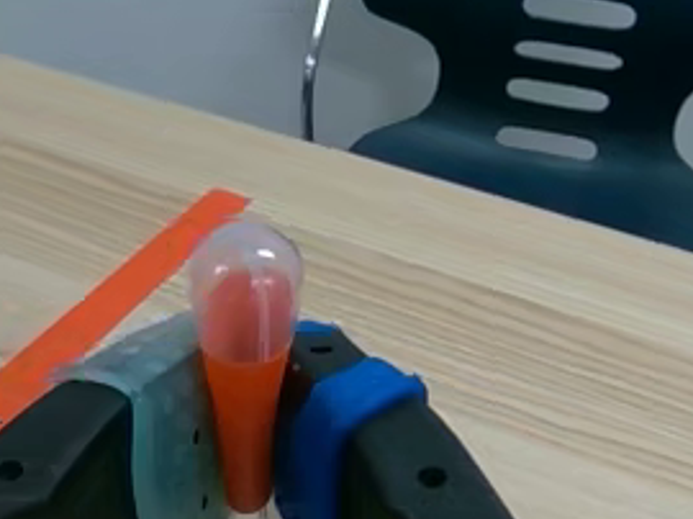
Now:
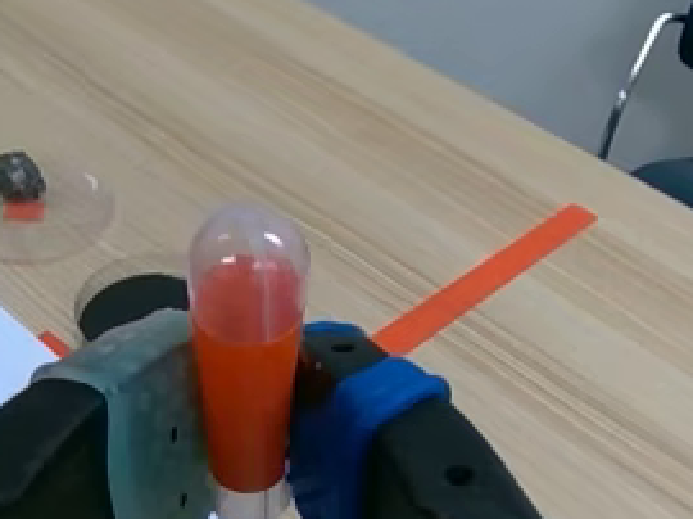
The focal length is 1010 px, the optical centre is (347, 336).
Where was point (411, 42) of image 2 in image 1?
[68, 53]
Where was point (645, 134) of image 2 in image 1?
[353, 102]
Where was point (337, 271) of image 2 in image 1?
out of view
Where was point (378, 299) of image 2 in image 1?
out of view
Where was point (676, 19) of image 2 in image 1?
out of view
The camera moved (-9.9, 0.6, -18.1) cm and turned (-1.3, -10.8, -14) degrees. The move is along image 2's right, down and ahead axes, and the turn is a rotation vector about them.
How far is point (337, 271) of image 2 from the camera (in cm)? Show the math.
Match in image 1: out of view, so can't triangulate
Estimated depth ≈ 55.0 cm
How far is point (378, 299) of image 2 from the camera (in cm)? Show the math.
Match in image 1: out of view, so can't triangulate
Estimated depth ≈ 53.8 cm
